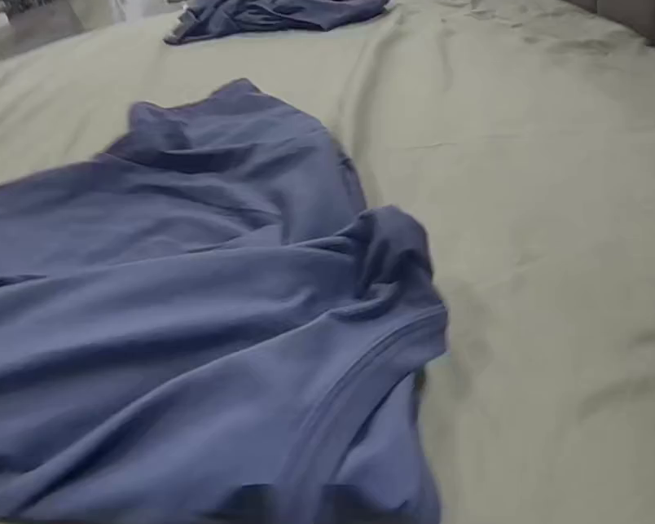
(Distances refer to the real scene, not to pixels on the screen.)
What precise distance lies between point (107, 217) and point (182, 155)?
0.221 ft

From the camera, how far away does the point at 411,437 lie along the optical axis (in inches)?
6.67

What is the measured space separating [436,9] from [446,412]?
29.09 inches

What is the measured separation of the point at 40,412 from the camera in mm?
164

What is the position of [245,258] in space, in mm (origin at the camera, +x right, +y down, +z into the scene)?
(-38, -2, 213)

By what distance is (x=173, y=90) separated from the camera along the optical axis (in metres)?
0.477

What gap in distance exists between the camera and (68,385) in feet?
0.562

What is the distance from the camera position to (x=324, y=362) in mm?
179

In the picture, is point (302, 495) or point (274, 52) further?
point (274, 52)

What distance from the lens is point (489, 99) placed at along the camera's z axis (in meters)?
0.422

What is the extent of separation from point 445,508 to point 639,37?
33.00 inches

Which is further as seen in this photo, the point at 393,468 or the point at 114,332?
the point at 114,332

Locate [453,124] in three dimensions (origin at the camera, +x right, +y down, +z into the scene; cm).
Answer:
(10.8, -11.9, 38.1)

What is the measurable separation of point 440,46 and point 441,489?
0.537m

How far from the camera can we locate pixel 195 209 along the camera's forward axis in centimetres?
28.7

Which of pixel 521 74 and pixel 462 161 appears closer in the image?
pixel 462 161

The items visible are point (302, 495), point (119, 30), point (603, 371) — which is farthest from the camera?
point (119, 30)

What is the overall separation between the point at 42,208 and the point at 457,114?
1.163ft

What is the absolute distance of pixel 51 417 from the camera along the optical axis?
16.4 centimetres

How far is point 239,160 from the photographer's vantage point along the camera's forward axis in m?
0.312

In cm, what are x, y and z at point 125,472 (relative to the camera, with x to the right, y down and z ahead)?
(-7.6, 7.9, 15.2)

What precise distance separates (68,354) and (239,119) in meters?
0.258

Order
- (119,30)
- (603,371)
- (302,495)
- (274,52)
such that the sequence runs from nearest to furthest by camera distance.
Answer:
(302,495), (603,371), (274,52), (119,30)
